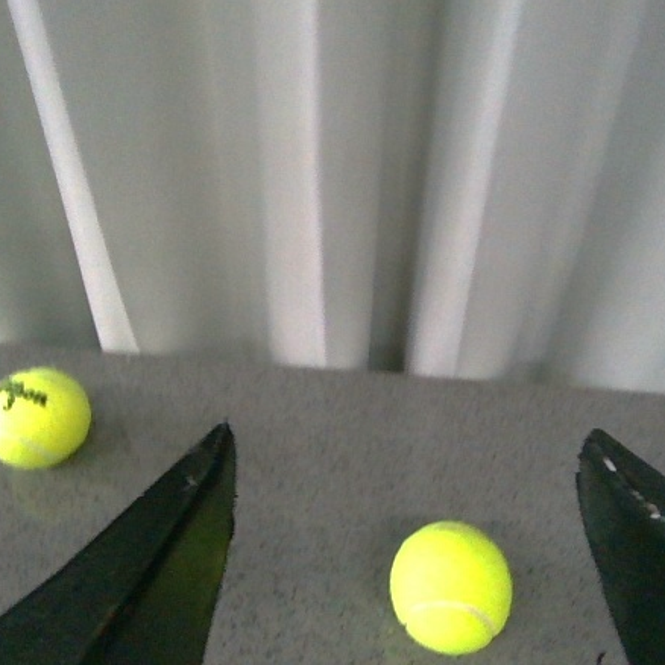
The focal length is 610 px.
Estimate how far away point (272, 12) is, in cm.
36.0
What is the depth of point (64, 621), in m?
0.06
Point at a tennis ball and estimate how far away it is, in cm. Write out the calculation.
Location: (450, 585)
Edges: (390, 587), (510, 587)
Apparent span = 510 - 390 = 120 px
Actual span ≈ 6.5 cm
Depth = focal length · actual span / apparent span = 610 · 6.5 / 120 = 33.0 cm
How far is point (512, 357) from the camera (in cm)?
54.1
